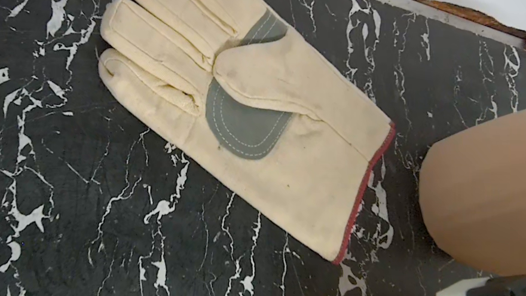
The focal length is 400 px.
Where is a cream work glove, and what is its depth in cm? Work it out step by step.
Pixel: (217, 74)
Opposite edges: (190, 157), (304, 39)
Size in the image = √((304 - 190)² + (157 - 39)²) = 164 px
True size ≈ 12.8 cm
Distance = focal length · true size / size in the image = 400 · 12.8 / 164 = 31.2 cm
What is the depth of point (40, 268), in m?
0.238
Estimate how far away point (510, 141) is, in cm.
28.7
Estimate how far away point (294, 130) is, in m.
0.315
